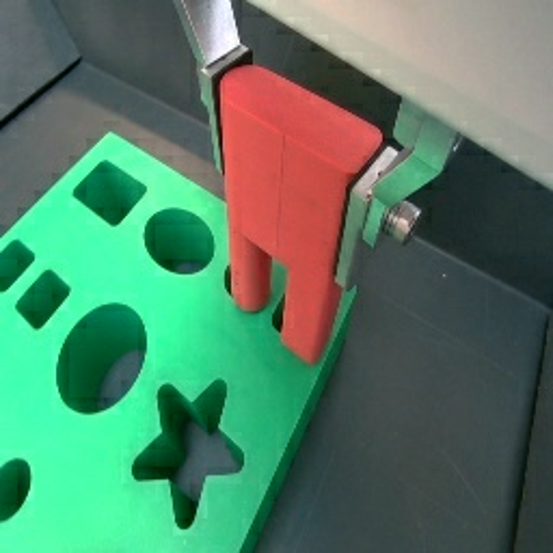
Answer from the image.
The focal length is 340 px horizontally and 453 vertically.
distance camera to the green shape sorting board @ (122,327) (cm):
22.8
